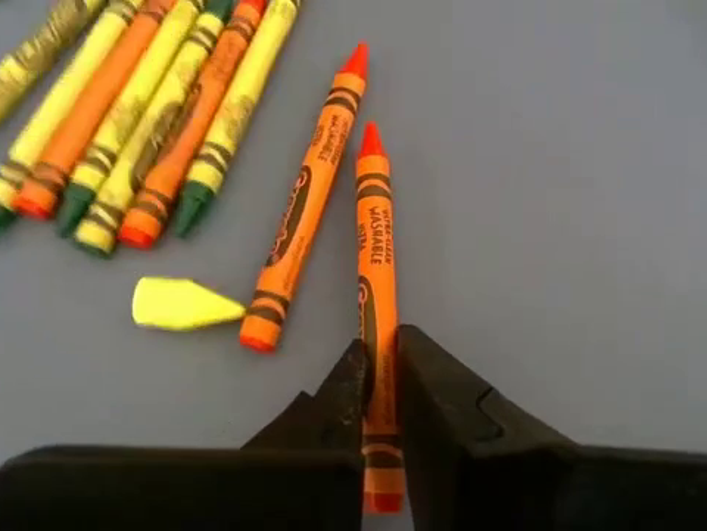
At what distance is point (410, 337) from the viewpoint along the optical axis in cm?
9.6

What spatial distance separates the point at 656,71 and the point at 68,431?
0.171 meters

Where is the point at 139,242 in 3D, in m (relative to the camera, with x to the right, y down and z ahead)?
(-0.049, -0.005, 0.106)

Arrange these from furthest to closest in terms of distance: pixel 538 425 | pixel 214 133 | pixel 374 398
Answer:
1. pixel 214 133
2. pixel 374 398
3. pixel 538 425

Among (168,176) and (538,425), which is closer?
(538,425)

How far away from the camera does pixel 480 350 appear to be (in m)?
0.106

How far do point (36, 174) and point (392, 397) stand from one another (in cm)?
9.8

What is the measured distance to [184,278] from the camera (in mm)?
107

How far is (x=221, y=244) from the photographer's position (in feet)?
0.360

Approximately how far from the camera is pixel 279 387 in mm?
100

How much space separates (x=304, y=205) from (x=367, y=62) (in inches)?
1.93

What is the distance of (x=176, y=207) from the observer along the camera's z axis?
0.112 m

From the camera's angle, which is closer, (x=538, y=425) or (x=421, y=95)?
(x=538, y=425)

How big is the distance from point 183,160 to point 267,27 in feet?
0.147

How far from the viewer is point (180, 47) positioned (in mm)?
126

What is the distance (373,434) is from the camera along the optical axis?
90mm

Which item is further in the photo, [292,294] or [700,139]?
[700,139]

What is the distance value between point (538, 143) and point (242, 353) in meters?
0.089

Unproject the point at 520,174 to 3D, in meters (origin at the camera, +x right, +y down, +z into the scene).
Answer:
(0.041, -0.022, 0.121)

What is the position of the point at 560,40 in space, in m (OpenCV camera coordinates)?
(0.057, -0.062, 0.137)

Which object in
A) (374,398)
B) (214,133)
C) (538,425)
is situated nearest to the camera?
(538,425)

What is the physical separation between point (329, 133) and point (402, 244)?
0.032 m

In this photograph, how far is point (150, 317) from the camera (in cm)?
9.7
